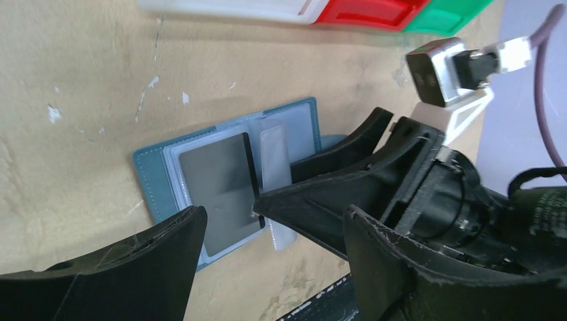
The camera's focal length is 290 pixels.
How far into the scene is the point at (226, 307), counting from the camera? approximately 25.3 cm
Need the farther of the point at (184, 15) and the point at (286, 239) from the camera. the point at (286, 239)
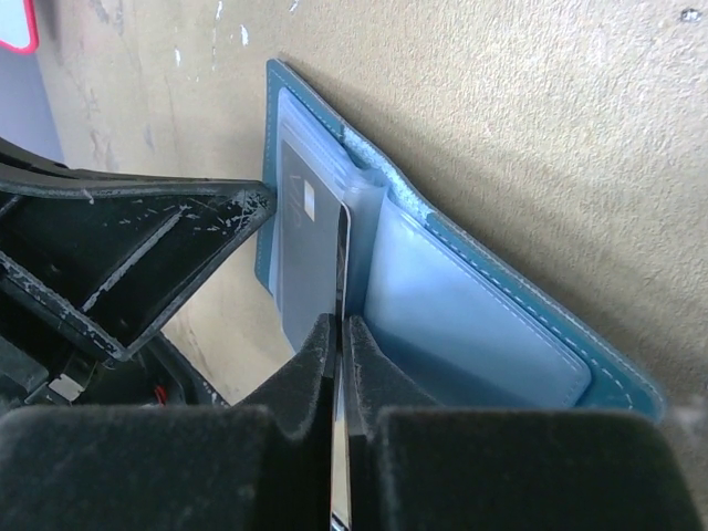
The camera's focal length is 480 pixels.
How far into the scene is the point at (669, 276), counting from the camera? approximately 9.4 cm
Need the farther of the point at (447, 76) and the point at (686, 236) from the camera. the point at (447, 76)
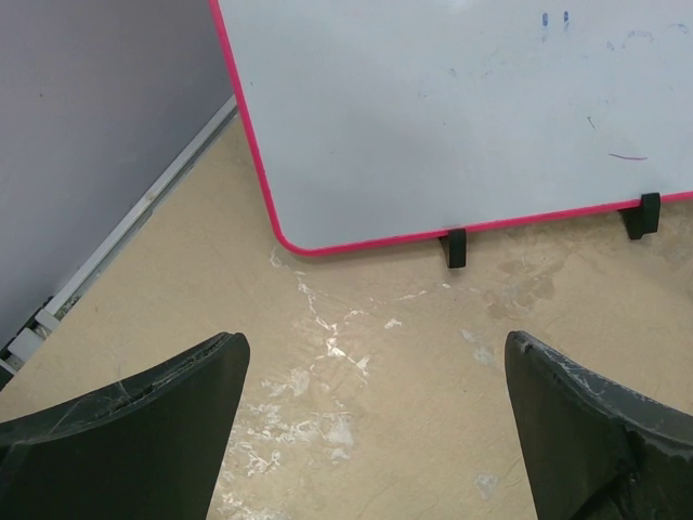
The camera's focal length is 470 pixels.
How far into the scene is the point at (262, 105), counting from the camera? approximately 31.1 cm
